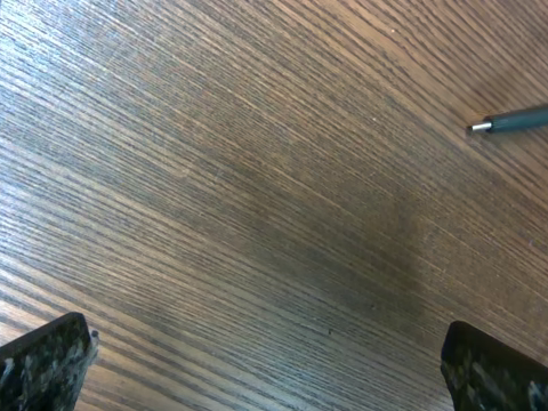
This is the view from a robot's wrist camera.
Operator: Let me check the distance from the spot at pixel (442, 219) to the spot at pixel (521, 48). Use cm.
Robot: Somewhere around 7.4 cm.
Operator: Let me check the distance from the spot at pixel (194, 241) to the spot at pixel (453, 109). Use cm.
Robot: Somewhere around 11.2 cm.
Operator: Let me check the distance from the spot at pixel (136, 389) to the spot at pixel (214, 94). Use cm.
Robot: Somewhere around 11.4 cm.
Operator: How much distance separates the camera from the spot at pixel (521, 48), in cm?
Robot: 14.7 cm.
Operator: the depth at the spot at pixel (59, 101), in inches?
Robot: That's 4.6 in.
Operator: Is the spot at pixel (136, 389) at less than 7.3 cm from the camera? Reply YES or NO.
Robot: NO.
